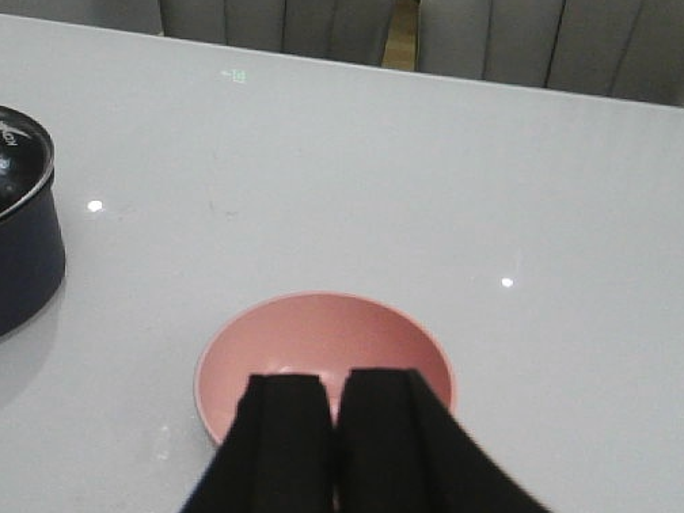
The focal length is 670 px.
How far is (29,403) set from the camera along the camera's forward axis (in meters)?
0.398

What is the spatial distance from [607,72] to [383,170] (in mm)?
707

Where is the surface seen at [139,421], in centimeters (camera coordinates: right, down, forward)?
(-11.9, 9.7, 39.3)

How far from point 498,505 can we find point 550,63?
49.71 inches

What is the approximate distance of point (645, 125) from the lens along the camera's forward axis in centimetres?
76.2

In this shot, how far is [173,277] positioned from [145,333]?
6.2cm

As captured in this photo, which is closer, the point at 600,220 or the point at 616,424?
the point at 616,424

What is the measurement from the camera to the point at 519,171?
2.180ft

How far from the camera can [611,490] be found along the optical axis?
374 millimetres

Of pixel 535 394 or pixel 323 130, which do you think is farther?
pixel 323 130

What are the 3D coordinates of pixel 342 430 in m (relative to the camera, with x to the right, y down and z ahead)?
(0.000, 0.025, 0.095)

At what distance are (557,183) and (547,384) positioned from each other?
271mm

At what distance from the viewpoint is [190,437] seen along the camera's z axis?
38.5cm

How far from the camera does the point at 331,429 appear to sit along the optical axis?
97 mm

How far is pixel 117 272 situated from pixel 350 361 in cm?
20.7

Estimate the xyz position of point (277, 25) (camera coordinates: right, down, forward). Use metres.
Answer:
(-0.133, -0.476, 1.363)

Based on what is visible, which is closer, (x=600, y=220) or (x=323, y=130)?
(x=600, y=220)

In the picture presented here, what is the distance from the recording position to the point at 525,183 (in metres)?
0.645

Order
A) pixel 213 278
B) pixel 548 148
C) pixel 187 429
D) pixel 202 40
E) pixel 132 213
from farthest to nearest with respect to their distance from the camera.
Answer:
1. pixel 202 40
2. pixel 548 148
3. pixel 132 213
4. pixel 213 278
5. pixel 187 429

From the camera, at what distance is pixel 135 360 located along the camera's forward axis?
432 mm

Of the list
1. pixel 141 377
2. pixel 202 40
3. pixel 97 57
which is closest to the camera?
pixel 141 377

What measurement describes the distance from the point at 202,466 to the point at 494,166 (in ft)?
1.416

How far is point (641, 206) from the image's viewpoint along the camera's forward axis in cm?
61.9
